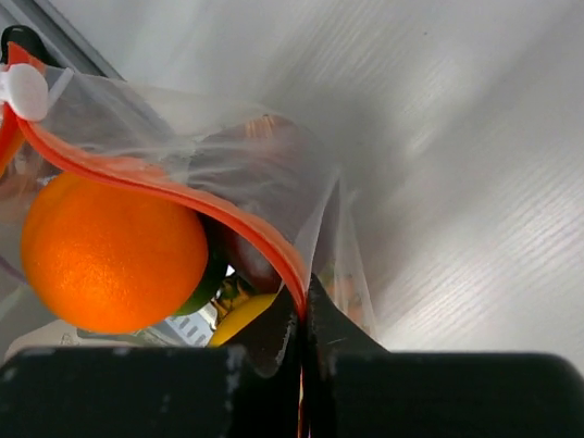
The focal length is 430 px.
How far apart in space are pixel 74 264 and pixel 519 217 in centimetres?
26.1

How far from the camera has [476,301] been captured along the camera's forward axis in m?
0.302

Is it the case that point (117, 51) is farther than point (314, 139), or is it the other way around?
point (117, 51)

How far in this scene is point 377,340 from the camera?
339 millimetres

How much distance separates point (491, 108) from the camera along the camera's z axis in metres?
0.267

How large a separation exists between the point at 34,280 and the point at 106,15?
27.3cm

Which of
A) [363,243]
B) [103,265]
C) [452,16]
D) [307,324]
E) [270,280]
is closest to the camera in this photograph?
[307,324]

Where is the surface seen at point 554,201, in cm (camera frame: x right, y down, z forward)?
(16.8, -1.1, 26.6)

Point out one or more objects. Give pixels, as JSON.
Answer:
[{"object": "clear bag", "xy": [116, 120]}, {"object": "dark fruit", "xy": [257, 151]}]

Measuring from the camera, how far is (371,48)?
28.5cm

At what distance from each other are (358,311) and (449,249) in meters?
0.080

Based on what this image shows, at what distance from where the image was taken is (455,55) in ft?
0.877

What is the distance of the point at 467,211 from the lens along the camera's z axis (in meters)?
0.288

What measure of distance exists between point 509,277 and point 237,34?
0.863ft

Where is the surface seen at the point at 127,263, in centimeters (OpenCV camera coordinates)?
(-6.7, 1.8, 17.4)

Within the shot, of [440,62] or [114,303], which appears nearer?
[114,303]

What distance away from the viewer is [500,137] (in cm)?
26.9

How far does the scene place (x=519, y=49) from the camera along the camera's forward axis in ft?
0.830
